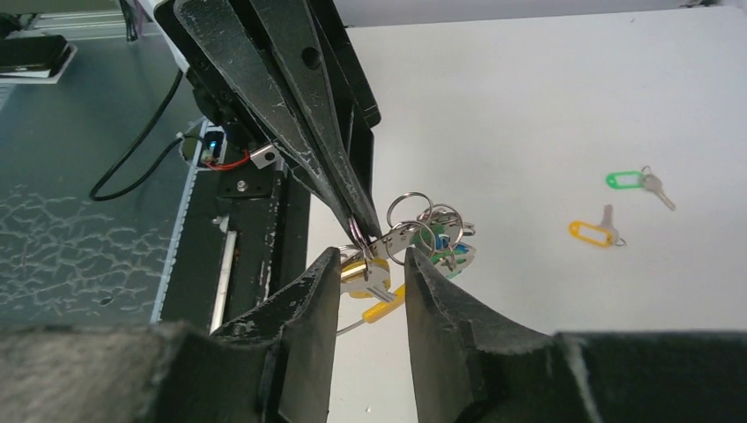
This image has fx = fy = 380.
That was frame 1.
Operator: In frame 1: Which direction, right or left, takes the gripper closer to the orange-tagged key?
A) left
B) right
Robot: B
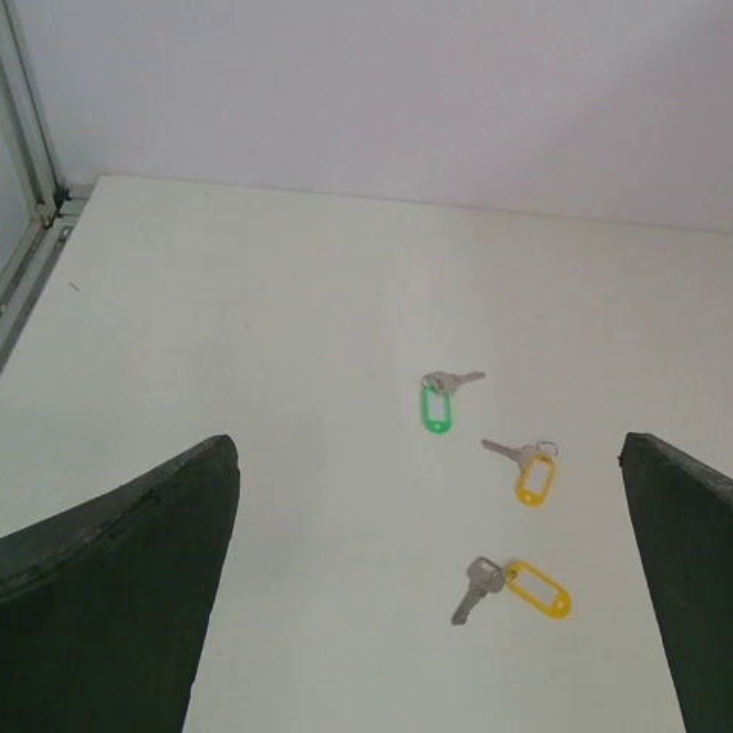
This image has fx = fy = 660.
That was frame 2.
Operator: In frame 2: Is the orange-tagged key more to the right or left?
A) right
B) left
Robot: A
